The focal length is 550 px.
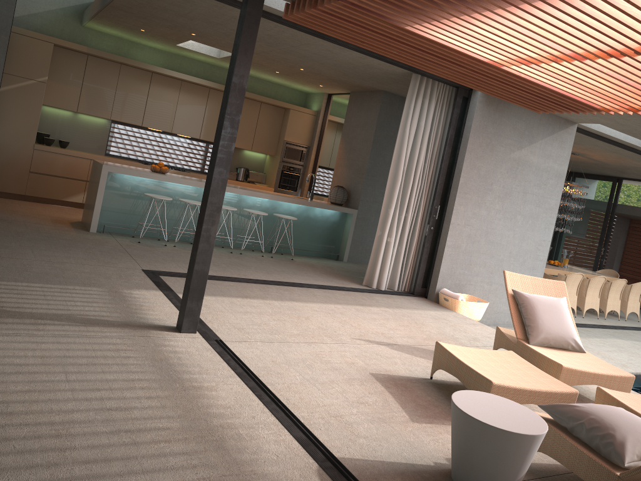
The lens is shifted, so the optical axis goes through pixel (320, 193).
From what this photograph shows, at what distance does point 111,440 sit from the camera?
2.47 metres

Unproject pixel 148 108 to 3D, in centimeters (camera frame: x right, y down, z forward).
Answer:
(-298, -149, 956)

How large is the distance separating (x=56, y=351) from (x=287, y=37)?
4.80 meters

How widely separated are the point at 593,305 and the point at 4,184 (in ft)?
34.9

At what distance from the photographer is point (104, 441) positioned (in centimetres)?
245

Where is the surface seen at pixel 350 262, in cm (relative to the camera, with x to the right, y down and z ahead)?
(50, 116, 936)

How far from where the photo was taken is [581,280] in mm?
10446

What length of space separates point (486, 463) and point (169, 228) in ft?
20.0

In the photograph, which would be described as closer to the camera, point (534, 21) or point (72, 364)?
point (72, 364)

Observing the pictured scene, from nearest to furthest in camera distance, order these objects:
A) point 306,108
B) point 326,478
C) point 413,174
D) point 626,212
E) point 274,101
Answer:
1. point 326,478
2. point 413,174
3. point 274,101
4. point 306,108
5. point 626,212

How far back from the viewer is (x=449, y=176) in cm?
766

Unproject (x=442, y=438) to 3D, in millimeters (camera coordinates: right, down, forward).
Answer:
(717, 1440, 3257)

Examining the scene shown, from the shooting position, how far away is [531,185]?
26.9ft

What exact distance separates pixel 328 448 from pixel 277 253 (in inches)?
233

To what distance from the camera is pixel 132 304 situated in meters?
4.51

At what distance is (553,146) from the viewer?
8.33m

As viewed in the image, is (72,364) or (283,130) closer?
(72,364)

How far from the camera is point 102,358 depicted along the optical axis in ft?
10.9

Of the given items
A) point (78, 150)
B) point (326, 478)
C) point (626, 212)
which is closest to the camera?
point (326, 478)

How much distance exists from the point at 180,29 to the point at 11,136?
312 cm

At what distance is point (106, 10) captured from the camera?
7.63 metres

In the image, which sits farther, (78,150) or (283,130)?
(283,130)

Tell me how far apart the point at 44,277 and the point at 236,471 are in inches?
123
